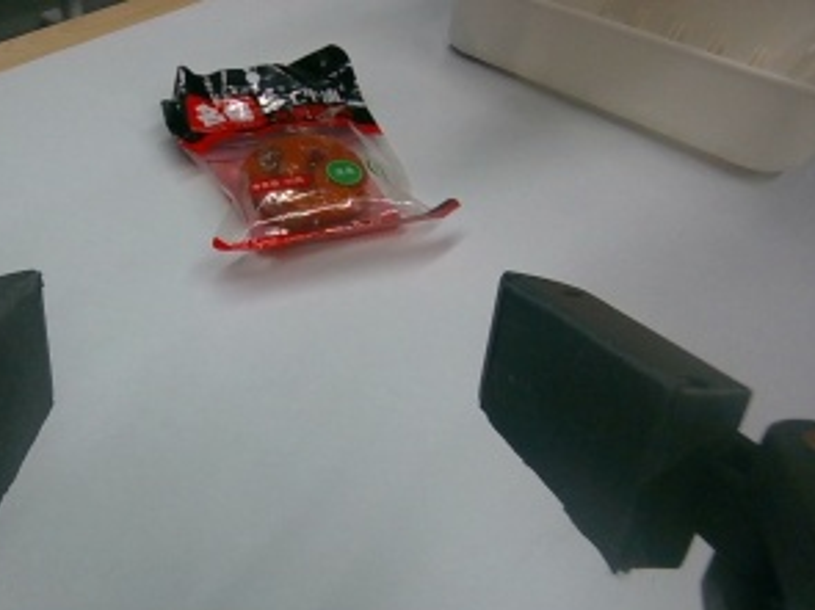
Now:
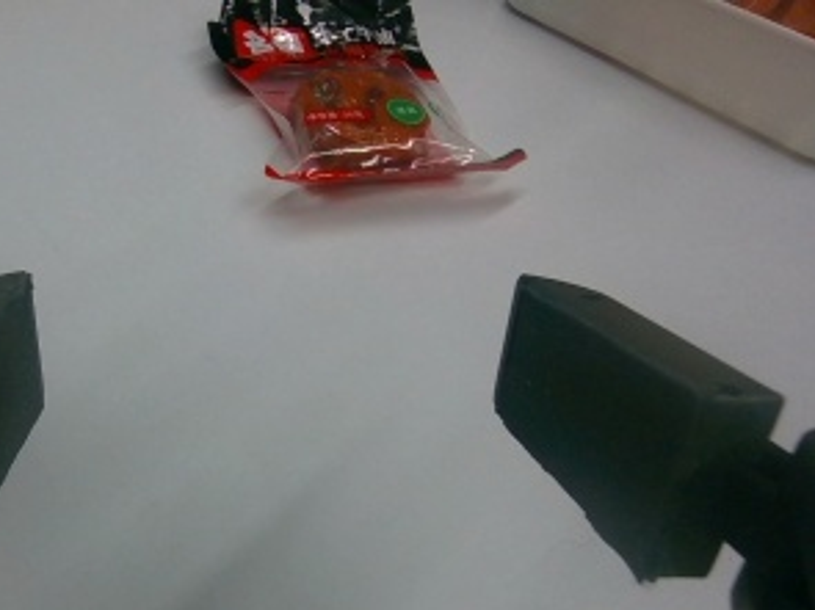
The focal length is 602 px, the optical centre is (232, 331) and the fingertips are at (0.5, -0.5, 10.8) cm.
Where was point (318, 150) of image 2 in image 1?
[263, 217]
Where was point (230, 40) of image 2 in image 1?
[183, 116]
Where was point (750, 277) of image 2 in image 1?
[689, 295]
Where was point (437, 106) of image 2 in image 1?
[377, 161]
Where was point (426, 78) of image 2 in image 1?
[370, 133]
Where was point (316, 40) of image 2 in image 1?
[264, 106]
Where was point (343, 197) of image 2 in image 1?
[291, 257]
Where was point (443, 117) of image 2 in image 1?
[382, 172]
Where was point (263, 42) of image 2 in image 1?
[215, 114]
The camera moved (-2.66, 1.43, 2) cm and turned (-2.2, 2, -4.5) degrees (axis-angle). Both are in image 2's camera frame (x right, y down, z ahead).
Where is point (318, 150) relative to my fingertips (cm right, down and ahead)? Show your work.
Match in image 1: (263, 217)
Lens distortion: small
Without the rotation = (263, 217) rotated by (2.2, -2, 4.5) degrees = (252, 195)
Shift in x = 252 − 318 = -66 px
Pixels from centre = 252 − 232 = 20 px
Depth = (focal length × move right − pixels from centre × move ahead) ÷ shift = (602 × (-2.66) − 20 × 2) ÷ (-66) = (-1601.32 − 40) ÷ (-66) = -1641.32 ÷ (-66) = 24.9 cm
Right of the camera = (x − centre x) × depth ÷ focal length = (318 − 232) × 24.9 ÷ 602 = 3.6 cm
Down from the camera = (y − centre y) × depth ÷ focal length = (150 − 331) × 24.9 ÷ 602 = -7.5 cm
Offset = (right, down, depth) − fingertips = (3.6, -7.5, 24.9) − (0.5, -0.5, 10.8) = (3.1, -7.0, 14.1) cm
Is that point where the fingertips would close? no
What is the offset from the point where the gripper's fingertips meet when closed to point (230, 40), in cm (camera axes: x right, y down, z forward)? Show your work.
Match in image 1: (183, 116)
Lens distortion: small
Without the rotation = (183, 116) rotated by (2.2, -2, 4.5) degrees = (179, 85)
Shift in x = 179 − 230 = -51 px
Pixels from centre = 179 − 232 = -53 px
Depth = (focal length × move right − pixels from centre × move ahead) ÷ shift = (602 × (-2.66) − (-53) × 2) ÷ (-51) = (-1601.32 − (-106)) ÷ (-51) = -1495.32 ÷ (-51) = 29.3 cm
Right of the camera ≈ -0.1 cm
Down from the camera ≈ -14.3 cm
Offset = (right, down, depth) − fingertips = (-0.1, -14.3, 29.3) − (0.5, -0.5, 10.8) = (-0.6, -13.8, 18.5) cm
Is that point where the fingertips would close? no
